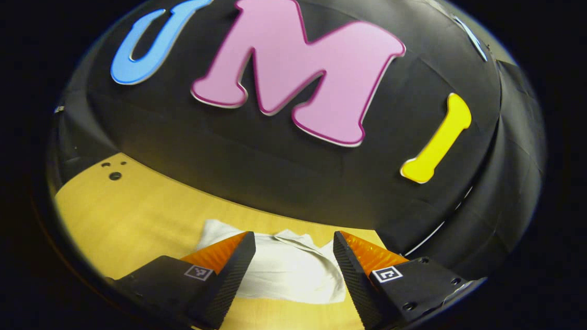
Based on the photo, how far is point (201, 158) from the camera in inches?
14.55

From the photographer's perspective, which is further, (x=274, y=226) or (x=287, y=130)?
(x=274, y=226)

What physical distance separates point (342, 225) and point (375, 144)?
0.343m

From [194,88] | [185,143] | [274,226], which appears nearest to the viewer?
[194,88]

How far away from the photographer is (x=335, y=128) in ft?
0.970

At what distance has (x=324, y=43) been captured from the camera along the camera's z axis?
0.665 feet

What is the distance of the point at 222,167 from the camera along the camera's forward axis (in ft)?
1.264

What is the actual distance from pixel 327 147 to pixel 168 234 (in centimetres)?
42.5

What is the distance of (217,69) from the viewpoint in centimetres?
23.5

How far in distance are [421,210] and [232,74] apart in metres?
0.652

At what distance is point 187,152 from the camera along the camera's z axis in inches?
14.19

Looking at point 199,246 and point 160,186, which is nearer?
point 199,246

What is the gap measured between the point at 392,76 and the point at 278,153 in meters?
0.294

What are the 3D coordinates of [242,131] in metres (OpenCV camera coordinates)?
(-0.103, -0.077, 0.317)

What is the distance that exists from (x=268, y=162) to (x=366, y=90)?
0.264m

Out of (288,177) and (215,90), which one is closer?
(215,90)

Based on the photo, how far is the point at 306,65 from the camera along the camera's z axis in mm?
231

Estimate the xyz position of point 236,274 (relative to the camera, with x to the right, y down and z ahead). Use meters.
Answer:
(-0.036, 0.078, 0.078)

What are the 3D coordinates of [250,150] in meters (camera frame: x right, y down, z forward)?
(-0.093, -0.034, 0.347)

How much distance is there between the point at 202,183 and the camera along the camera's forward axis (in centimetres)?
43.9

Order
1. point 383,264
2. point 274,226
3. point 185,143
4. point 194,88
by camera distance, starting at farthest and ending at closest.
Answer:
point 274,226 > point 185,143 > point 194,88 > point 383,264

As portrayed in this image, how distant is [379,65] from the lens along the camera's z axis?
0.215 m

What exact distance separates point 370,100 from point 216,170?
15.54 inches
